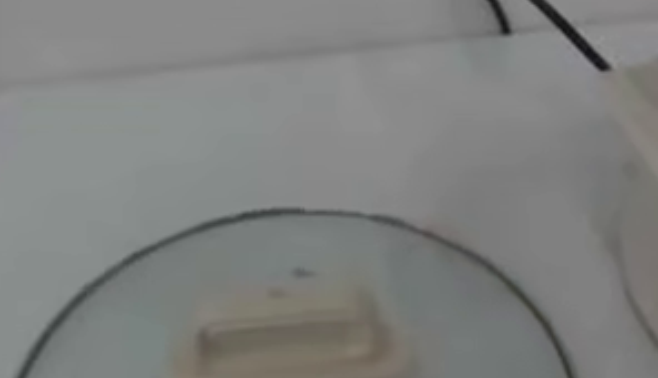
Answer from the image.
From the viewpoint of this photo, the spot at pixel x=90, y=370 is 37 centimeters away.
The spot at pixel x=381, y=350 appears at a camera distance of 34 centimeters.
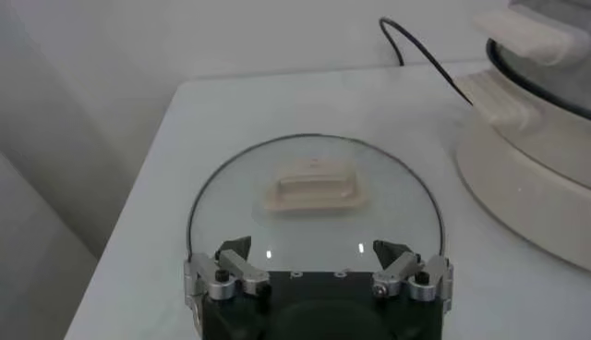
From the viewpoint of this photo, the spot at pixel x=245, y=206 is 35 centimeters away.
The spot at pixel x=268, y=55 appears at a camera distance of 57 centimeters.
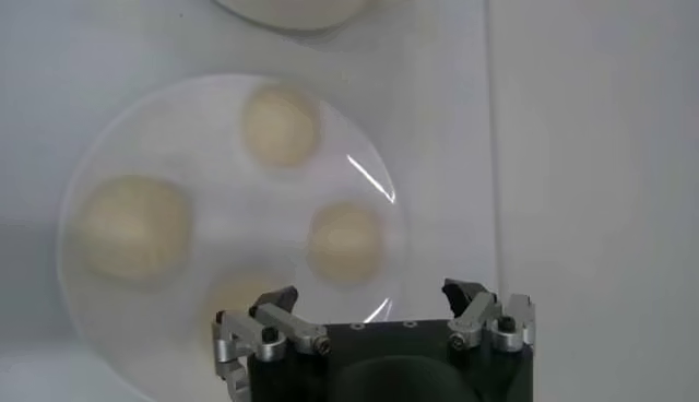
From the viewpoint of this photo, the spot at pixel x=602, y=246 is 63 centimeters away.
The spot at pixel x=229, y=287 appears at a camera distance of 33 centimeters.
